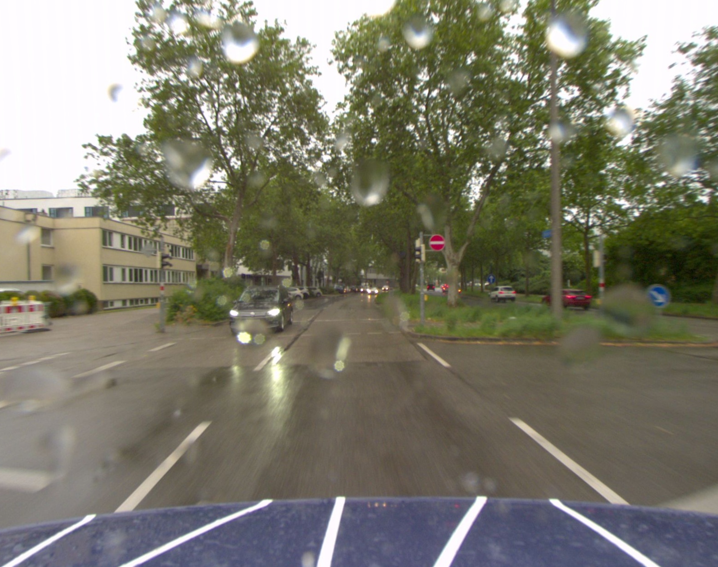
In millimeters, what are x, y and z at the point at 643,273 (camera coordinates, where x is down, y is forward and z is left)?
(-812, 36607, -24015)

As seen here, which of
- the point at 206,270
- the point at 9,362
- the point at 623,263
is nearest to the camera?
the point at 9,362

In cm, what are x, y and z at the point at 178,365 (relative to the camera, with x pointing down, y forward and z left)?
(180, 898, 401)

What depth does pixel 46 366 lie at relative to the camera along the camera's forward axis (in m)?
9.33

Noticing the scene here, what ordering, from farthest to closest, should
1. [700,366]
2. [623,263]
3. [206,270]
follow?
[206,270]
[623,263]
[700,366]

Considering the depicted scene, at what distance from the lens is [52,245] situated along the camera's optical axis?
102 feet

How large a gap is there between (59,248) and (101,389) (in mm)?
30892

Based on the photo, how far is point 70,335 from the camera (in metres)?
14.4

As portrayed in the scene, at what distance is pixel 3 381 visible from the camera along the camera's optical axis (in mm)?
7807

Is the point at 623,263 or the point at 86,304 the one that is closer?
the point at 86,304

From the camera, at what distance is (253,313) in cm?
1350

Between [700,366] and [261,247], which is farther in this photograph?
[261,247]

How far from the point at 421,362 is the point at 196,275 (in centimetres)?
4662

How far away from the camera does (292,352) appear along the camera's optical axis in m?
10.5

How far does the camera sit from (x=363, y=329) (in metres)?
15.1

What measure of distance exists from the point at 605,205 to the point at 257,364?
36.2 metres

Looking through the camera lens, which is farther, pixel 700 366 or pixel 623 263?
pixel 623 263

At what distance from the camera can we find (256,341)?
12588mm

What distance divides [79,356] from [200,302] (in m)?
8.15

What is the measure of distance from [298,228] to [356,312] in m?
18.5

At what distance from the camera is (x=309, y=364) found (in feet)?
28.7

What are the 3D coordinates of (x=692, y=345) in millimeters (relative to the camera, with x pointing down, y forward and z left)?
(1644, 11327, -8677)

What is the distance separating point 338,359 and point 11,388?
604cm
